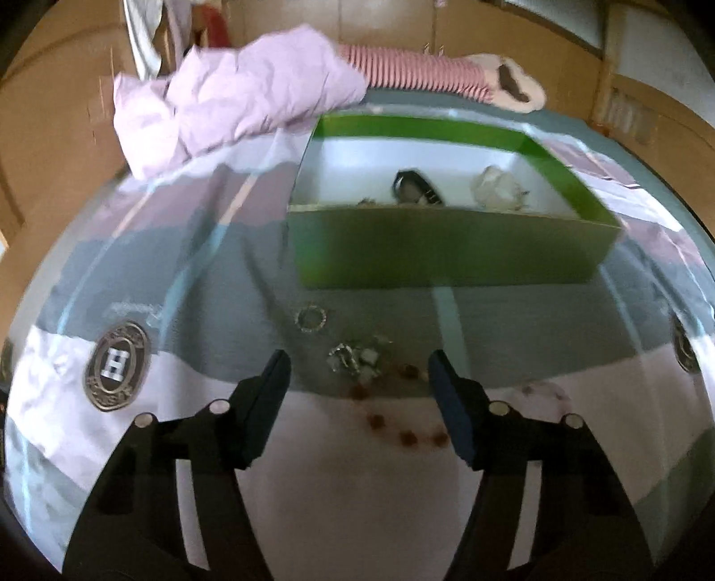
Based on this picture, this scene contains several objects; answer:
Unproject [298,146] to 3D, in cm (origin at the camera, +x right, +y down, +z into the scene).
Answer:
(-8.9, -20.6, 37.0)

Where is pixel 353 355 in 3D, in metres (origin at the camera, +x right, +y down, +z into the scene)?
(-0.003, 0.044, 0.163)

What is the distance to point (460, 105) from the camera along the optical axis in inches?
24.53

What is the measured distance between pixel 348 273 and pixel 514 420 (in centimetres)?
14.0

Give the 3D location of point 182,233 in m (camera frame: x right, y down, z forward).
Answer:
(-0.184, -0.052, 0.242)

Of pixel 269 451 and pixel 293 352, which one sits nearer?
pixel 269 451

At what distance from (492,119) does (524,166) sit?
35.5cm

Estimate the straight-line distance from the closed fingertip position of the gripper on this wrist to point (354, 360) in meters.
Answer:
0.033

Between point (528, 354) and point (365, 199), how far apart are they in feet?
0.644

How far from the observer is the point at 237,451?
0.061 metres

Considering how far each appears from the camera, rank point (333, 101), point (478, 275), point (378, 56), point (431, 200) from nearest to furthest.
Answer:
point (478, 275)
point (431, 200)
point (333, 101)
point (378, 56)

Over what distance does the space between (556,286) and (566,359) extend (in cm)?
7.5

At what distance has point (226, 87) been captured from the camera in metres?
0.362

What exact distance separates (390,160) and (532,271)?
21.0 cm

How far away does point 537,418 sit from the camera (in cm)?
13.0

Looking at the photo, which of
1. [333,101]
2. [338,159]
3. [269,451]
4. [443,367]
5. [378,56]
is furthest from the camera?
[378,56]

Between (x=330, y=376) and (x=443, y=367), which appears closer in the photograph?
(x=443, y=367)

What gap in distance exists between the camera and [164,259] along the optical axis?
21.8cm

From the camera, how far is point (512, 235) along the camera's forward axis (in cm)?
15.8

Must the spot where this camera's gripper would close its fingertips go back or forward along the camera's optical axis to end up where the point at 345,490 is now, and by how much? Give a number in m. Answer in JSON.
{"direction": "back", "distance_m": 0.019}

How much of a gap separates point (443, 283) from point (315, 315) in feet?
0.314

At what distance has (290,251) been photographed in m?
0.222

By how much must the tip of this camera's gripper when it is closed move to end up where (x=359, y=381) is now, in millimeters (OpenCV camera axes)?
(1, 22, 23)

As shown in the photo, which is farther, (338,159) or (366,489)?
(338,159)

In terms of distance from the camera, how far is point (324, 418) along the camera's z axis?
0.138m

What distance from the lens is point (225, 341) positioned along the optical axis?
166mm

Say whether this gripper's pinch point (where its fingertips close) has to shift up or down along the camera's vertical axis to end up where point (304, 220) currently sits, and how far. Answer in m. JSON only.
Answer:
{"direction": "up", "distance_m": 0.070}
